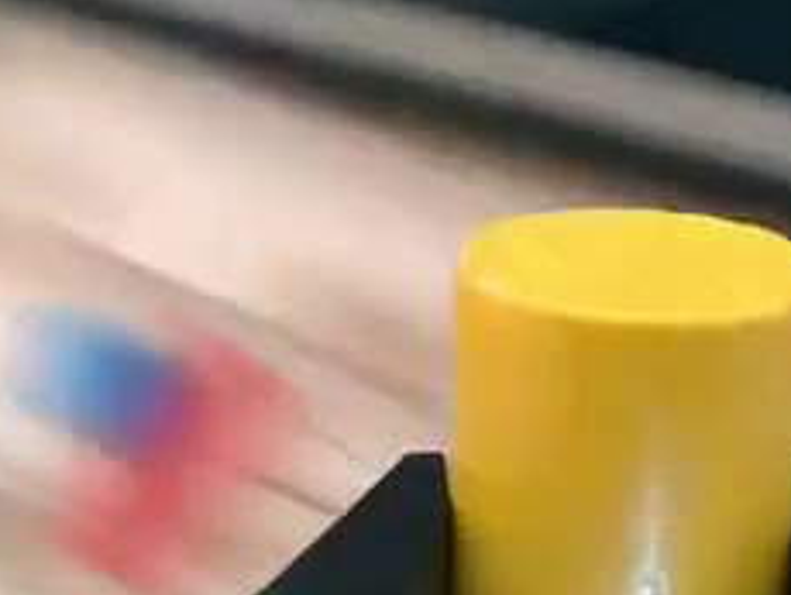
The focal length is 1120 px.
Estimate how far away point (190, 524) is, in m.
0.387
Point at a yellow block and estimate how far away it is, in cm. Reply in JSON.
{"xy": [637, 311], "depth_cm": 8.1}
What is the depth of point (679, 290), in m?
0.085
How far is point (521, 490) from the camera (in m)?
0.086
